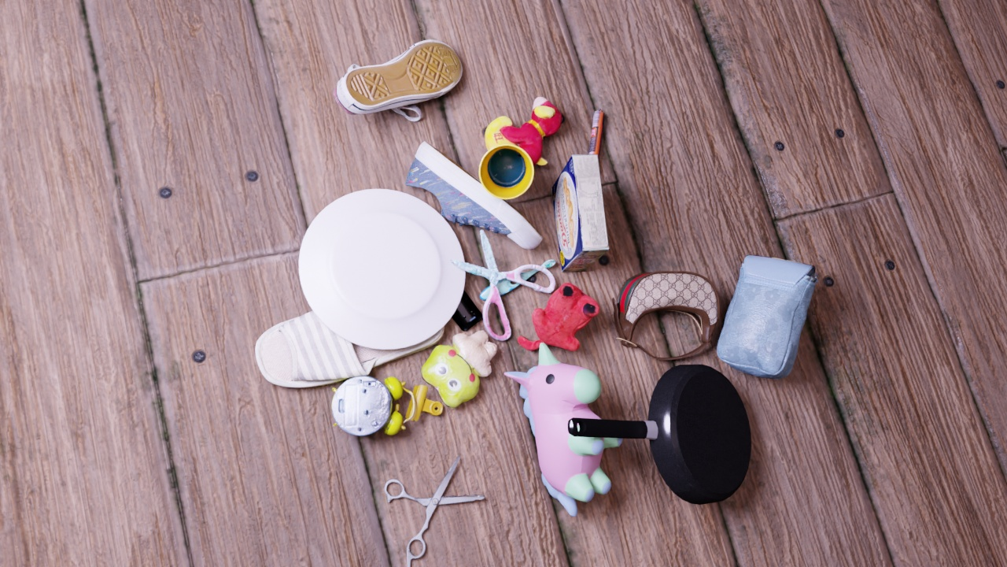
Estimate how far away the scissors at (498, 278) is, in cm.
109.8
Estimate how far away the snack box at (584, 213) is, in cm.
108.9
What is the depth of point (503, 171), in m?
1.04
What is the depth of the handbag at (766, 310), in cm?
113.1
